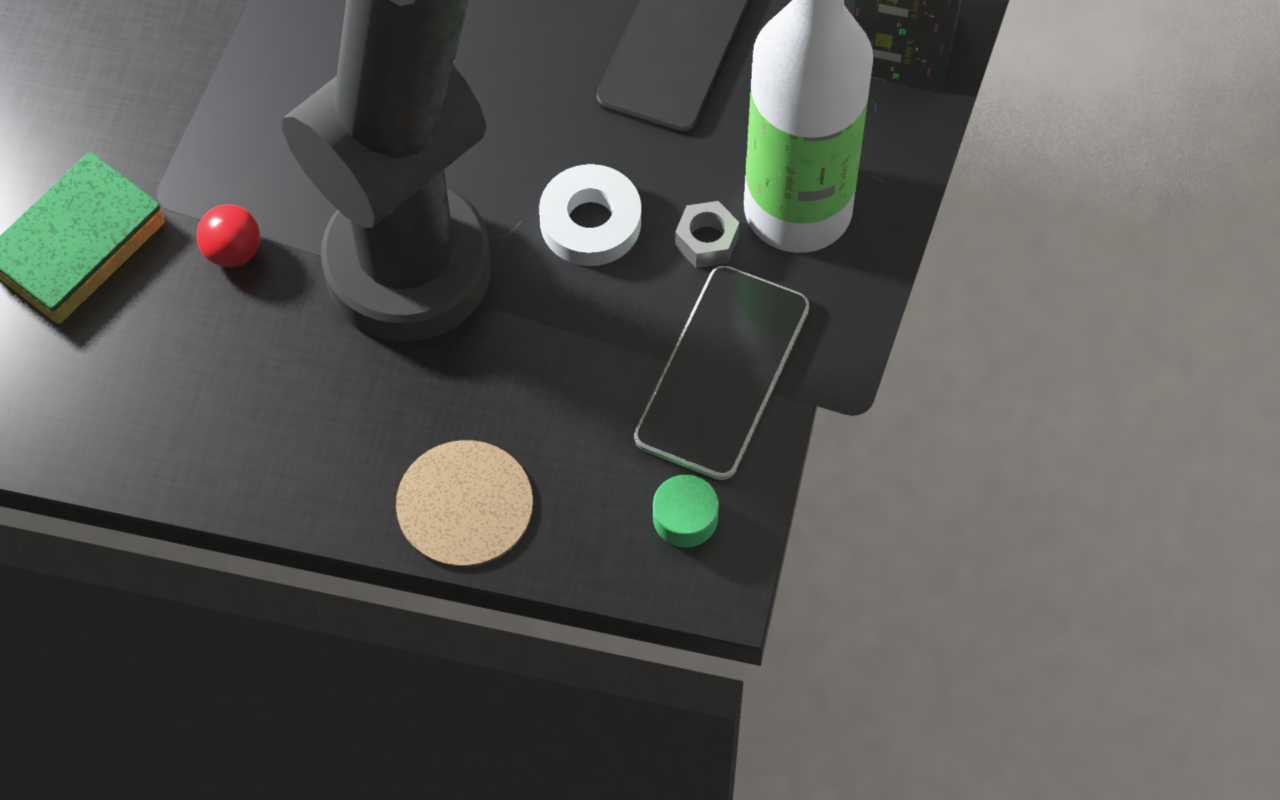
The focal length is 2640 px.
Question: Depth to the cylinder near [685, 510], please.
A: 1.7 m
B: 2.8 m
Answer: A

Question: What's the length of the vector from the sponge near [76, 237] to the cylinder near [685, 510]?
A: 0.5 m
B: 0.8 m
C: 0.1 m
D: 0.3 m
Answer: A

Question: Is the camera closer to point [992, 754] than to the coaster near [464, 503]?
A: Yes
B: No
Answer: B

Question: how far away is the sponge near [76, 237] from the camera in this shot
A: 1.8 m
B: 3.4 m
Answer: A

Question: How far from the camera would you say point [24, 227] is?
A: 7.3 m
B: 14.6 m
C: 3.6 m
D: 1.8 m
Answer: D

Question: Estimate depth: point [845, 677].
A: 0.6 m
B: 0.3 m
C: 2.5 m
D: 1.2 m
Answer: C

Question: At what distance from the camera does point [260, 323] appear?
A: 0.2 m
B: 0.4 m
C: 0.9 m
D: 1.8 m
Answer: D

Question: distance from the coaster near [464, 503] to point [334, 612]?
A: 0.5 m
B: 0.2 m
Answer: A

